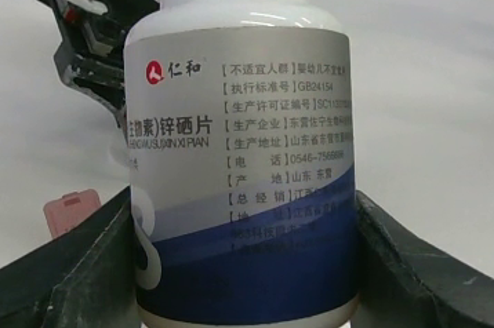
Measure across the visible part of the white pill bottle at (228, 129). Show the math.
Real size ≈ 4.6 cm
Edges: (127, 134), (350, 125)
Apparent size = √((350 − 127)² + (134 − 125)²) = 223 px
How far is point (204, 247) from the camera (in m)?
0.10
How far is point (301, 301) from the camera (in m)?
0.10
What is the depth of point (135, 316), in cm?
12.5
